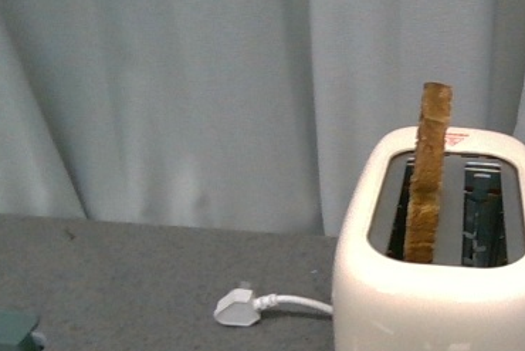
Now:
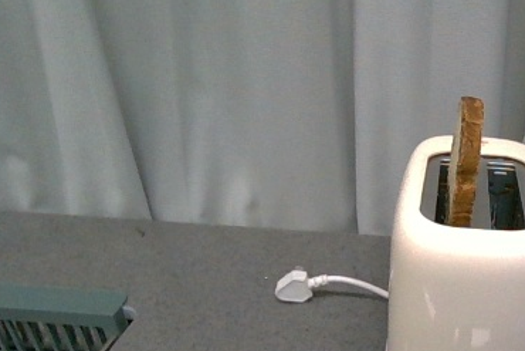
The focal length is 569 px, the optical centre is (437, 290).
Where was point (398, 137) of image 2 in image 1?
[365, 124]
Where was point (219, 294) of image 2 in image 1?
[150, 315]
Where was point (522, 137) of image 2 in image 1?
[514, 125]
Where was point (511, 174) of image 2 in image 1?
[495, 177]
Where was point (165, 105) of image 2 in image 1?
[89, 86]
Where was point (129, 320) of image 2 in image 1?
[40, 348]
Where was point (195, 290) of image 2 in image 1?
[122, 310]
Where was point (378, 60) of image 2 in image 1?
[337, 31]
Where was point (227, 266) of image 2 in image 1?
[165, 278]
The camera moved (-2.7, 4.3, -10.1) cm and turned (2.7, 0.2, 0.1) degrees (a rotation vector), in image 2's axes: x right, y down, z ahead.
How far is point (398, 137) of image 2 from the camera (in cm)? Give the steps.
Match in image 1: (365, 124)
Lens distortion: small
With the camera's turn undone = (365, 124) rotated by (-2.7, -0.2, -0.1) degrees = (364, 153)
Parallax in x = 364 - 398 = -34 px
Pixels from centre = 364 - 437 = -73 px
Depth = (focal length * move right - pixels from centre * move ahead) / parallax = (569 * (-2.7) - (-73) * (-10.1)) / (-34) = (-1536.3 - 737.3) / (-34) = -2273.6 / (-34) = 66.9 cm
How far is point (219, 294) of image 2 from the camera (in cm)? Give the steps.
Match in image 1: (150, 315)
Lens distortion: small
With the camera's turn undone = (150, 315) rotated by (-2.7, -0.2, -0.1) degrees = (147, 343)
Parallax in x = 147 - 219 = -72 px
Pixels from centre = 147 - 437 = -290 px
Depth = (focal length * move right - pixels from centre * move ahead) / parallax = (569 * (-2.7) - (-290) * (-10.1)) / (-72) = (-1536.3 - 2929) / (-72) = -4465.3 / (-72) = 62.0 cm
